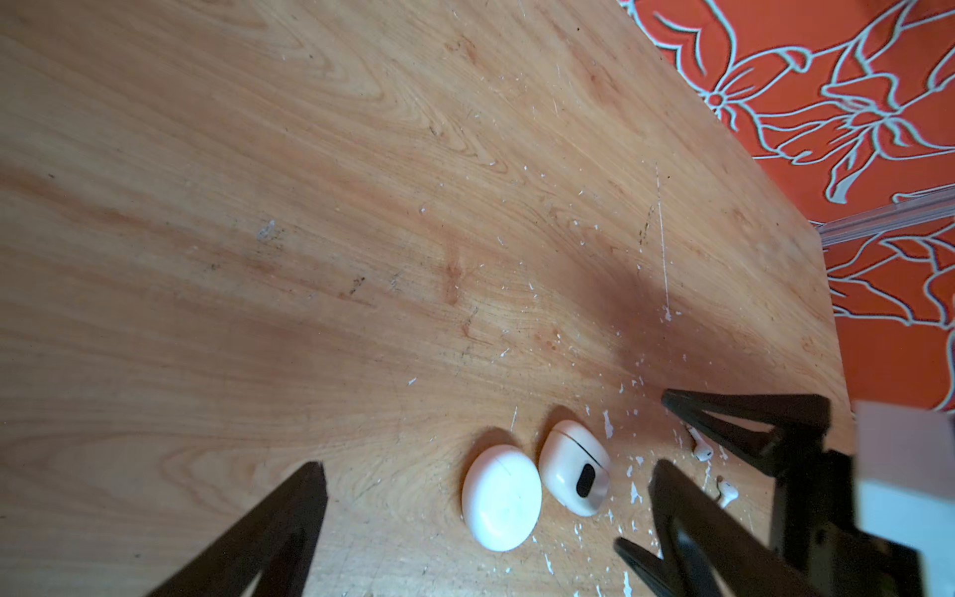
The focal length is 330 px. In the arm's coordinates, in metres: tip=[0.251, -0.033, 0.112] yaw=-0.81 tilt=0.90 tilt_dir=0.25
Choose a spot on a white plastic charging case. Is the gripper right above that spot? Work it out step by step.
White plastic charging case: at (502, 492)
Going straight down, the gripper lands at: (381, 439)
Gap right in the image ≈ 0.062 m
Gap up in the image ≈ -0.027 m
Image right, in the arm's axes = (cos(yaw), sin(yaw)) = (cos(-0.81), sin(-0.81)) = (0.689, -0.724)
Image up, in the arm's axes = (-sin(yaw), cos(yaw)) = (0.724, 0.689)
Move = gap right × image right + gap up × image up = 0.062 × (0.689, -0.724) + (-0.027) × (0.724, 0.689) = (0.023, -0.063) m
Goal = tip + move = (0.251, -0.033) + (0.023, -0.063) = (0.274, -0.096) m
Length of the move = √(0.023² + (-0.063)²) = 0.067 m
Lined up (within 0.02 m)? 0.067 ≥ 0.02, so no
